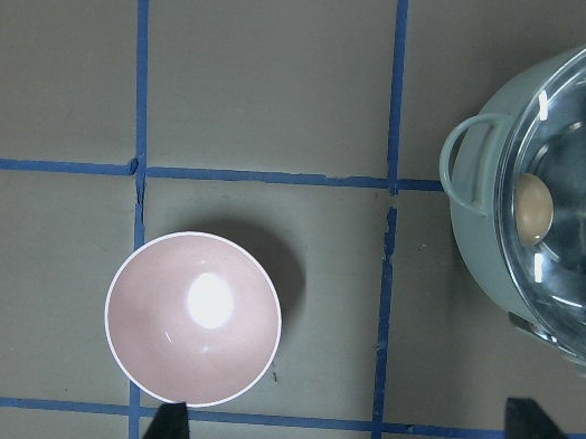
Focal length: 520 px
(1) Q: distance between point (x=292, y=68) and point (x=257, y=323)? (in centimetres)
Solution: 23.9
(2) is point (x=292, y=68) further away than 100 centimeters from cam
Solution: No.
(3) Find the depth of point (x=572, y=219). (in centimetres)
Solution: 43.9
